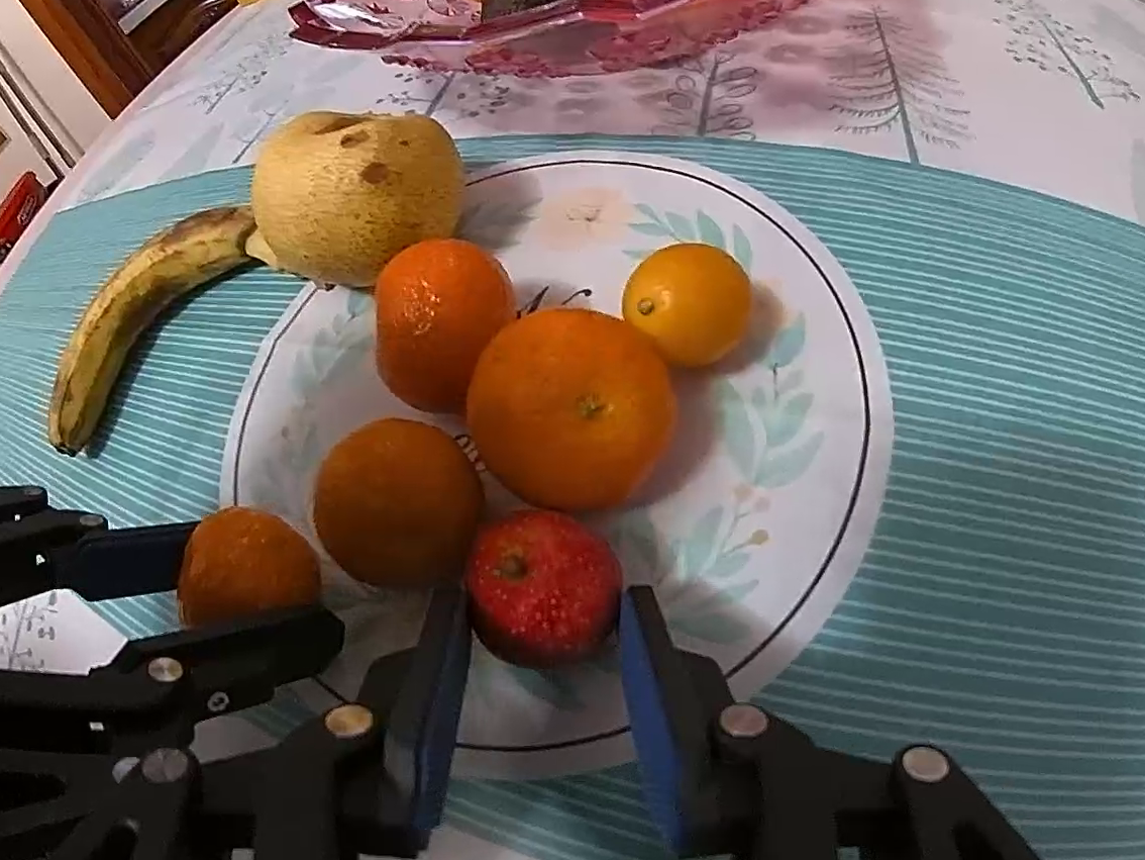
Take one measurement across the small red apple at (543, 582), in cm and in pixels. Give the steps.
True span ≈ 3.1 cm
Endpoints: (528, 667), (556, 512)
Span in pixels = √((556 - 528)² + (667 - 512)²) = 158 px
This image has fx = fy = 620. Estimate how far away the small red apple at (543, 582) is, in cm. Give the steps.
Depth = focal length × true span / span in pixels = 620 × 3.1 / 158 = 12.2 cm
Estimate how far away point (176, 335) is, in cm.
23.2
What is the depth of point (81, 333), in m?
0.211
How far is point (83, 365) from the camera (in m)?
0.208
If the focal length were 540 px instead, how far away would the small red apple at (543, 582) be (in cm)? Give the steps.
Depth = focal length × true span / span in pixels = 540 × 3.1 / 158 = 10.6 cm
